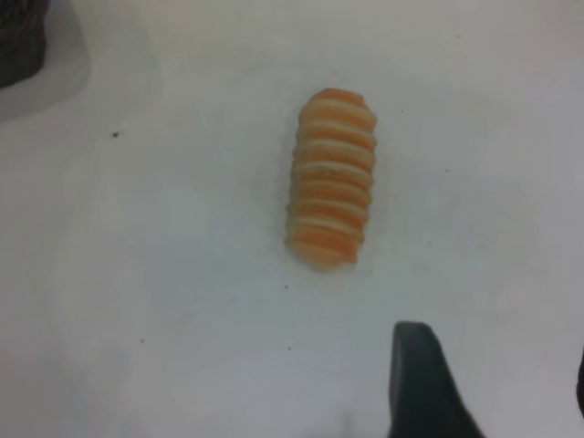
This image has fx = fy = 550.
i need the depth for the surface at x=69, y=126
A rough figure will do. Write numbers in words.
Forty-six centimetres.
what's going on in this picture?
a camera looks down at a pale, speckled surface with a striped orange piece lying on it, plus a dark object in the top left corner and dark gripper parts at the lower right.
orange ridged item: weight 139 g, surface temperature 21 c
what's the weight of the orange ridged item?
it's listed as 139 g.
Distance, the bread @ x=330, y=178 to the surface at x=272, y=382? A rough figure will do. Write numbers in words.
Fifteen centimetres.
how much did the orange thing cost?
i can't tell its price from a photo.
Of the two, the surface at x=331, y=16 and the surface at x=276, y=402, which is closest to the camera?
The surface at x=276, y=402.
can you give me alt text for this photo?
a ridged orange-brown object lying on a pale surface, with dark gripper fingers at the edge.
Give me the difference in range between the surface at x=390, y=43 and the bread @ x=330, y=178, the first being farther. A rough figure will do. Write numbers in words.
Nine centimetres.
